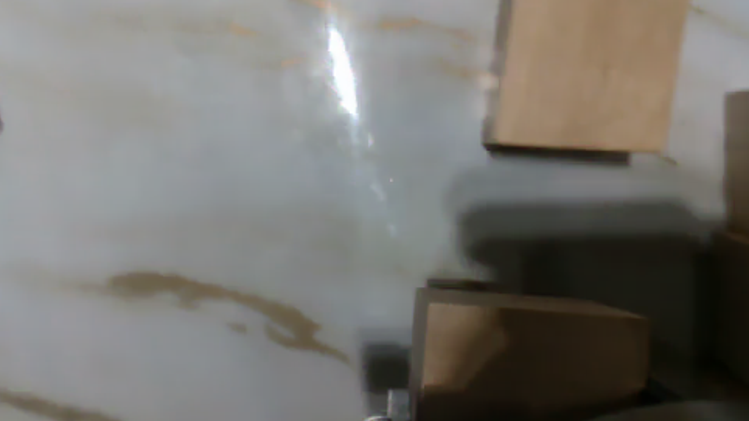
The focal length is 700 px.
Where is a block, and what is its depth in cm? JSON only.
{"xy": [599, 16], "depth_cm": 23.1}
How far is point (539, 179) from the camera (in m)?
0.298
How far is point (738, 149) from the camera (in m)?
0.283
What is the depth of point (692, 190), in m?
0.298
